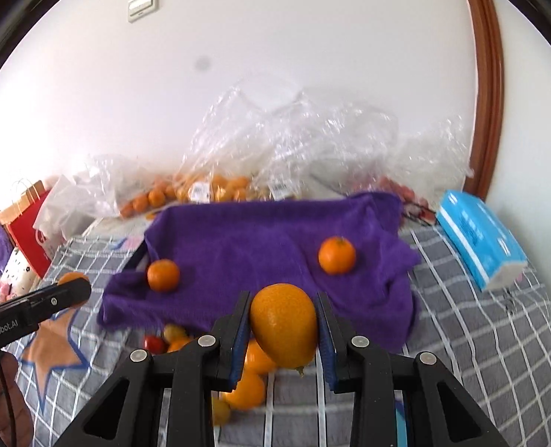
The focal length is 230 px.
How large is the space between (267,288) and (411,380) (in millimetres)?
77

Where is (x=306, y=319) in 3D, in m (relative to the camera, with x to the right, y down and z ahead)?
(0.013, 0.042, 0.093)

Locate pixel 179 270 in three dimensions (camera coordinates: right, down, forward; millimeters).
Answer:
(-127, 60, 279)

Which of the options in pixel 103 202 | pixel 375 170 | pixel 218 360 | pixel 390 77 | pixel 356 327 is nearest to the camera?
pixel 218 360

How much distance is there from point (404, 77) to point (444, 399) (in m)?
0.524

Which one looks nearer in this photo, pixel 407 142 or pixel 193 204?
pixel 193 204

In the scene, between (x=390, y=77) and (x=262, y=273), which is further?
(x=390, y=77)

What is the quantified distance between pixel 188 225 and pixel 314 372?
282 mm

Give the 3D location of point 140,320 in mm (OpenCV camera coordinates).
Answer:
(-148, 102, 201)

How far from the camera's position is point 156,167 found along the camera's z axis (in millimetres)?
510

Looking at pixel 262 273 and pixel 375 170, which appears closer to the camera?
pixel 262 273

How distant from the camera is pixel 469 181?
421mm

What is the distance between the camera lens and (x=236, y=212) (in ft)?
1.153

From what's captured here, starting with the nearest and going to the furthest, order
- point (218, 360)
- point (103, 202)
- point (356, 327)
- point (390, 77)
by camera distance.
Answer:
point (218, 360)
point (356, 327)
point (390, 77)
point (103, 202)

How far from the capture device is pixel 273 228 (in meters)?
0.337

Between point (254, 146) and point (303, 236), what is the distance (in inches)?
8.06

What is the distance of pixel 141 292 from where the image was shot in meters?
0.242

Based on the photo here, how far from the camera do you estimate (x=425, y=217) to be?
33.4 cm

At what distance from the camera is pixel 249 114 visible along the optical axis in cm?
38.2

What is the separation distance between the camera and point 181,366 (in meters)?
0.059

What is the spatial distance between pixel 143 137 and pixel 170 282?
421mm

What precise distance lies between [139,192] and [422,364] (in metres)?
0.499

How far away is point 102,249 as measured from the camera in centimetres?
33.7
